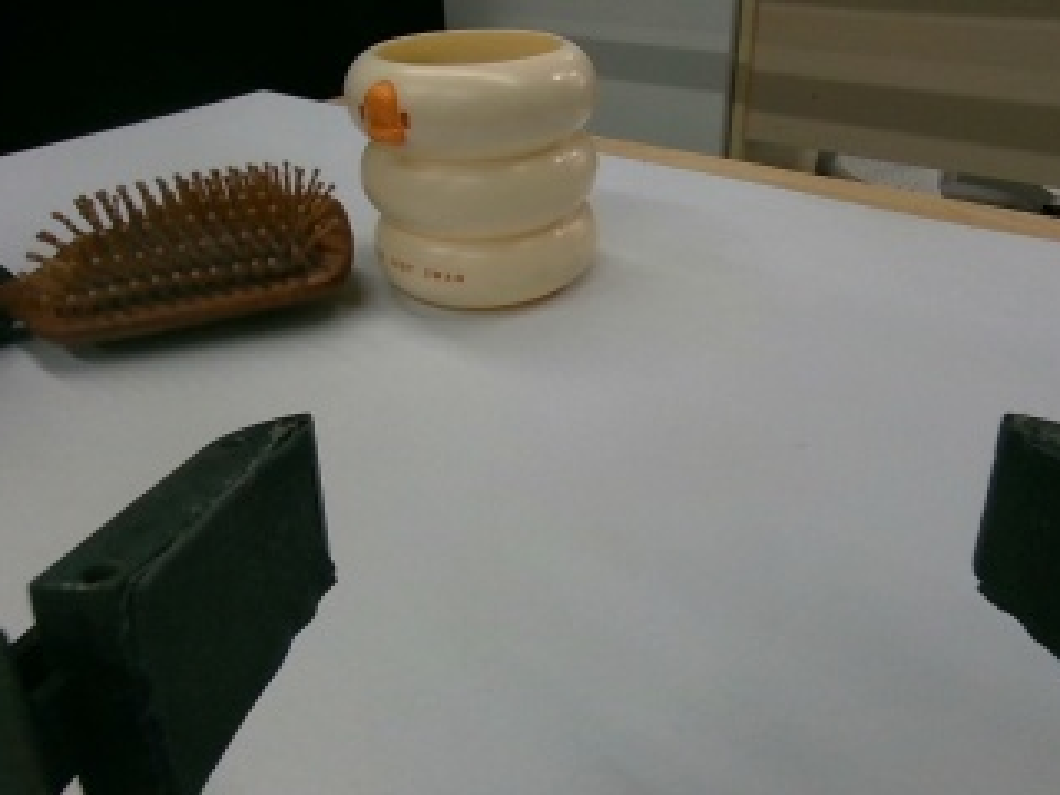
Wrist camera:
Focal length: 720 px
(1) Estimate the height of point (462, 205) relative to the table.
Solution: Approximately 5.2 centimeters
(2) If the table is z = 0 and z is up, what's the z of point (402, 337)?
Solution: Approximately 0.0 centimeters
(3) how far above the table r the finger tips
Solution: Approximately 8.5 centimeters
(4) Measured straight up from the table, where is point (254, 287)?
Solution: Approximately 2.0 centimeters
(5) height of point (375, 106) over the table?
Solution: Approximately 8.9 centimeters
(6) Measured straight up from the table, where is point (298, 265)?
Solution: Approximately 2.5 centimeters
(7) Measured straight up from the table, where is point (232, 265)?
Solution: Approximately 2.8 centimeters
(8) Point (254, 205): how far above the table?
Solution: Approximately 4.1 centimeters
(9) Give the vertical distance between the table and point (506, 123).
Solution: Approximately 8.2 centimeters
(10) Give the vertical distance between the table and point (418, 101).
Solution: Approximately 9.1 centimeters
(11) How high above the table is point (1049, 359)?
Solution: Approximately 0.0 centimeters
